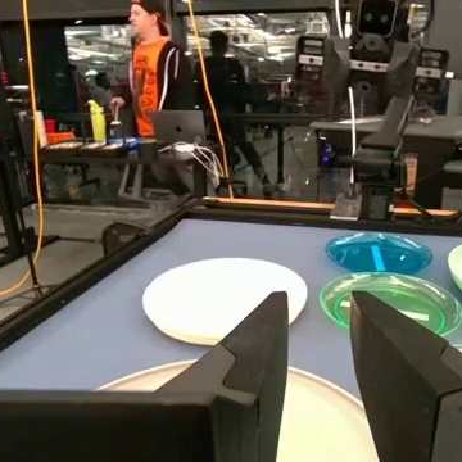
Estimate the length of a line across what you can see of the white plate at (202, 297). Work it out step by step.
Physical size ≈ 18.3 cm
Opposite edges: (149, 318), (299, 276)
Size in the image = √((299 − 149)² + (318 − 276)²) = 156 px
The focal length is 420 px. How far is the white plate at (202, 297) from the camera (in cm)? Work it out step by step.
Distance = focal length × physical size ÷ size in the image = 420 × 18.3 ÷ 156 = 49.3 cm
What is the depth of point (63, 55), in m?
2.99
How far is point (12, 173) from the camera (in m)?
2.35
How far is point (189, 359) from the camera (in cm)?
39.0
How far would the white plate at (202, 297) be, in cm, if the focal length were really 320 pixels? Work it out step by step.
Distance = focal length × physical size ÷ size in the image = 320 × 18.3 ÷ 156 = 37.5 cm
